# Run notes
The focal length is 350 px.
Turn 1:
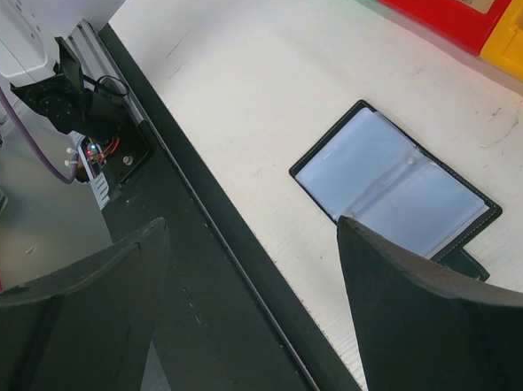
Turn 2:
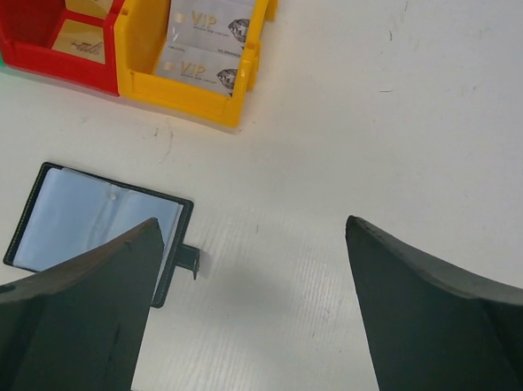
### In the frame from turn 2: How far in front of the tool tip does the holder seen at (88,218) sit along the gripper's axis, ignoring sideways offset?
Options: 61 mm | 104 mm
104 mm

